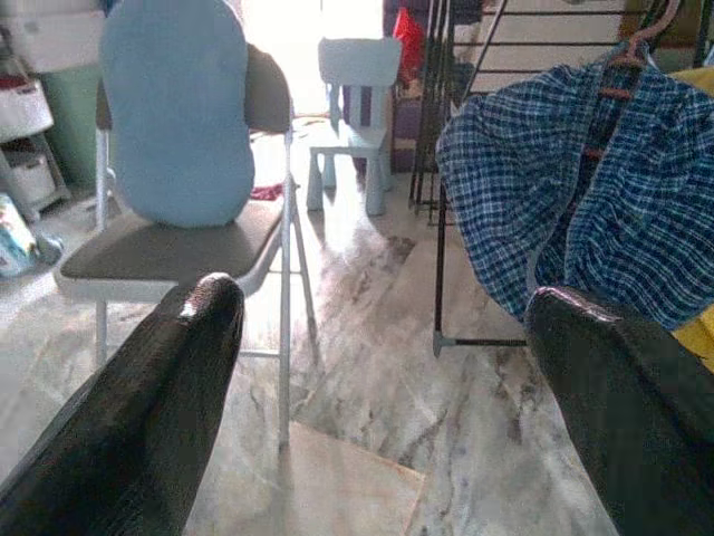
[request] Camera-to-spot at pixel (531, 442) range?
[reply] 91.4 centimetres
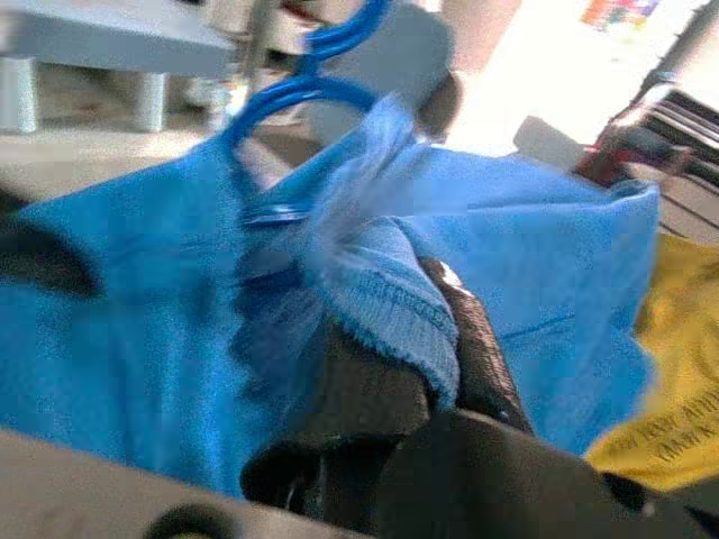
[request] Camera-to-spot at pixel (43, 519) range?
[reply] 4.5 centimetres
